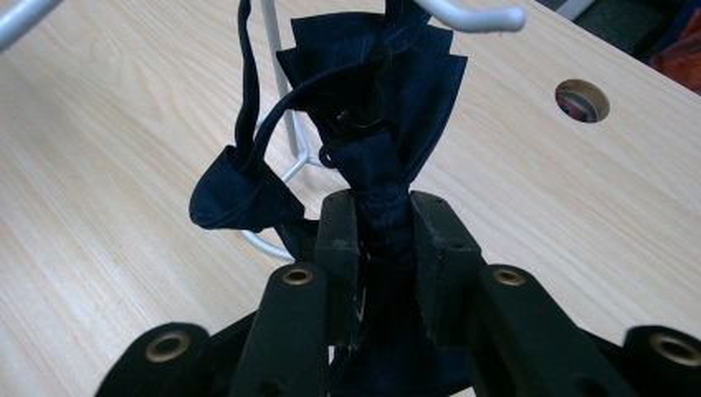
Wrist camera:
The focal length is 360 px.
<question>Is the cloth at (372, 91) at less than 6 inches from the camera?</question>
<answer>yes</answer>
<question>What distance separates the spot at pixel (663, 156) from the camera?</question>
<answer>I'd say 12.0 inches.</answer>
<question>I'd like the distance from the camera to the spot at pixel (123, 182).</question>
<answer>Roughly 11.0 inches.</answer>
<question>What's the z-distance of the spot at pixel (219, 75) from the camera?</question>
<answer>The spot at pixel (219, 75) sits about 12.7 inches away.</answer>
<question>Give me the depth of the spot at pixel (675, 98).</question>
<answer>Its depth is about 13.0 inches.</answer>
